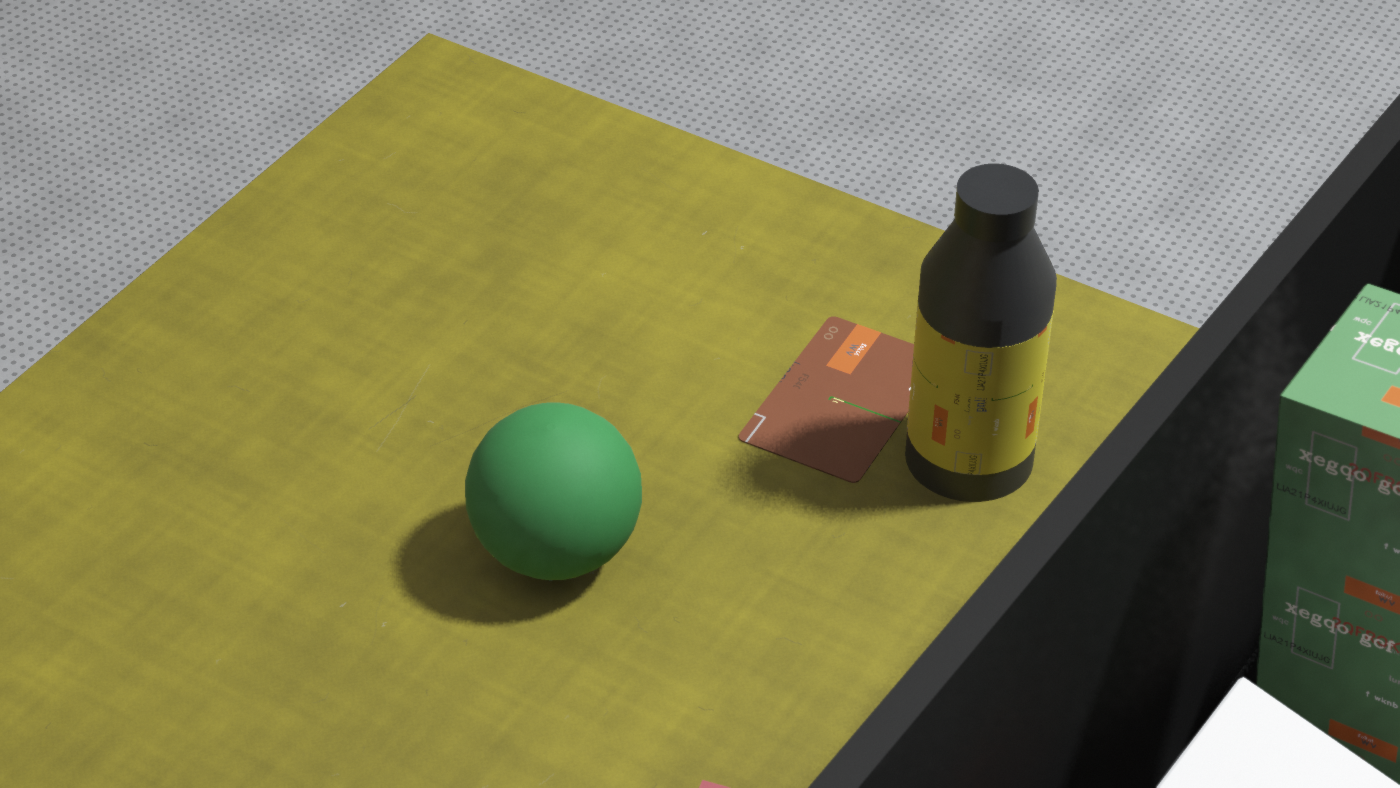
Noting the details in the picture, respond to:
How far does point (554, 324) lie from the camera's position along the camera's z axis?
1.151 m

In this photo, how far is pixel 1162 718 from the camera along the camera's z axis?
36.85 inches

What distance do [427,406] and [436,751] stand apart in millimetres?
181

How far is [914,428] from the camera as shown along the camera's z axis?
1072mm

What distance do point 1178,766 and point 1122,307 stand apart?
1.447 ft

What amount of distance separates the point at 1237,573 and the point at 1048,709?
0.159m

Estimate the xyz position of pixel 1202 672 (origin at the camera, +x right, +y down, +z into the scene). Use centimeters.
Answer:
(17.6, 9.7, 95.9)

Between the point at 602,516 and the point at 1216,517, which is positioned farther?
the point at 602,516

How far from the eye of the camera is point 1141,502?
804 millimetres

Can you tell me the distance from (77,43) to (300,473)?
165.4 cm

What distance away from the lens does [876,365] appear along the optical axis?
1133 mm

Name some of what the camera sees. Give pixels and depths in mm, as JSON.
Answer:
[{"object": "ball", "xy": [553, 491], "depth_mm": 998}]

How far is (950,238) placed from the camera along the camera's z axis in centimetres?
101.5

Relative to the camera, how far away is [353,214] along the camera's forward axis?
1.203 metres

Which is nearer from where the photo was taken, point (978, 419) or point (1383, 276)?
point (1383, 276)

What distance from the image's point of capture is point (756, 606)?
1.034m

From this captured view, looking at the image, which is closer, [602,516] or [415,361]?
[602,516]

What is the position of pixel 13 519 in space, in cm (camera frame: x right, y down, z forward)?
(-26.7, 4.9, 106.4)
